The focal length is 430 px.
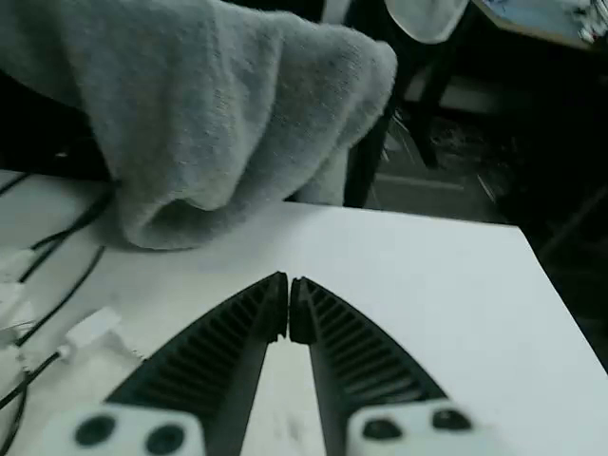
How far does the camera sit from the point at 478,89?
2.219 metres

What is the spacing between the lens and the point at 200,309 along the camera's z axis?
439 mm

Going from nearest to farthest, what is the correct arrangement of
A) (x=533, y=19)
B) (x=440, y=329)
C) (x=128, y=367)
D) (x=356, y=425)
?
(x=356, y=425) → (x=128, y=367) → (x=440, y=329) → (x=533, y=19)

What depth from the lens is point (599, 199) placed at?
1607 millimetres

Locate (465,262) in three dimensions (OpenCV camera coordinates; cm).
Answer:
(21.4, 5.2, 55.6)

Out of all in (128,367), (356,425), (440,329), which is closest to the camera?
(356,425)

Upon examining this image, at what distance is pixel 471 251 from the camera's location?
1.881ft

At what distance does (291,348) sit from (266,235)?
0.152m

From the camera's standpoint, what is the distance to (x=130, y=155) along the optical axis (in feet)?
1.330

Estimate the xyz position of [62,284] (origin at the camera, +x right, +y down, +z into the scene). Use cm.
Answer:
(-23.8, 6.3, 43.6)

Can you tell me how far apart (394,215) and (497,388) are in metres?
0.249

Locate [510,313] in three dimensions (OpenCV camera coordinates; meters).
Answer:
(0.249, 0.107, 0.510)

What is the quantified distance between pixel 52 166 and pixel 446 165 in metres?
1.888

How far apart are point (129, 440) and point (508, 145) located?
2.504 metres

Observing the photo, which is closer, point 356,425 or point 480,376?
point 356,425

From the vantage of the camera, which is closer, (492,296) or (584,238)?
(492,296)

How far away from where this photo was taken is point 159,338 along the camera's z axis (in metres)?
0.410

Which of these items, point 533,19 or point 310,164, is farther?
point 533,19

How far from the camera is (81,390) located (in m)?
0.364

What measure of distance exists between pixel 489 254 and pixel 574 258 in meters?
1.478

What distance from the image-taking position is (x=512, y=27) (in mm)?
1664

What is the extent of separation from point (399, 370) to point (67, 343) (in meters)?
0.384

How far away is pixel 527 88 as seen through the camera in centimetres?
211.9
